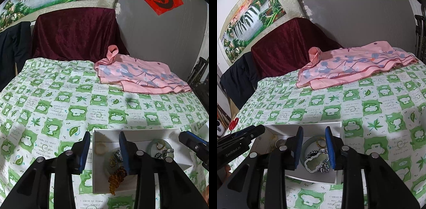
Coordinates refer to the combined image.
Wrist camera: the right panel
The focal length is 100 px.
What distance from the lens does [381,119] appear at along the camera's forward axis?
6.70 inches

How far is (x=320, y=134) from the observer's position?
0.182 meters

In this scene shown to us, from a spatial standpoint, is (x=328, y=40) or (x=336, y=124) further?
(x=328, y=40)

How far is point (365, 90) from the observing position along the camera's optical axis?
0.791 ft

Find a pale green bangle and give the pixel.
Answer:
[306,145]

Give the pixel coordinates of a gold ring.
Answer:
[320,142]

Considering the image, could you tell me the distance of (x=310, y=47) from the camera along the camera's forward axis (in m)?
0.432

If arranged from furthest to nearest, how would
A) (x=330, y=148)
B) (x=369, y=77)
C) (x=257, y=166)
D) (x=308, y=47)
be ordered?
(x=308, y=47), (x=369, y=77), (x=330, y=148), (x=257, y=166)

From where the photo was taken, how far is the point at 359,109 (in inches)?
8.25

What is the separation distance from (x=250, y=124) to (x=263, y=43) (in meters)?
0.475

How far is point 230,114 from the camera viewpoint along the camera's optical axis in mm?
752

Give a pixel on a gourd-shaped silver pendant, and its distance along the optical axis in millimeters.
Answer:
[314, 164], 136 millimeters

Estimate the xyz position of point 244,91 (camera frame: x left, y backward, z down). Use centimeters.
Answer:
(70.7, -69.8, -12.6)

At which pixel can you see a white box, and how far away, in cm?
(308,126), 17.0 cm

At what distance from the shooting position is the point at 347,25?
0.458 metres

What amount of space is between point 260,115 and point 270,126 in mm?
166

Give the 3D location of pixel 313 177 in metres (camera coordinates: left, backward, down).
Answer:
(0.011, -0.133, 0.123)

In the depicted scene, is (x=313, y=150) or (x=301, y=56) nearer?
(x=313, y=150)

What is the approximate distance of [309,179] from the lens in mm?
132

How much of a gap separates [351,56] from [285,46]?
0.345m

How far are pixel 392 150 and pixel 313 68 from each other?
418 mm
